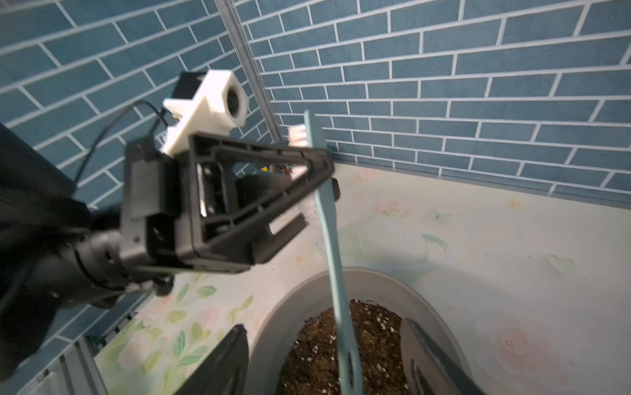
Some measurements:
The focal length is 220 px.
The arm's lateral step to align the jaws with the soil is 1.0 cm left.
As shown by the wrist cam, the gripper reaches the soil in aim by moving down.
The forward distance from the fingertips along the approach axis to the soil is 9.0 cm.
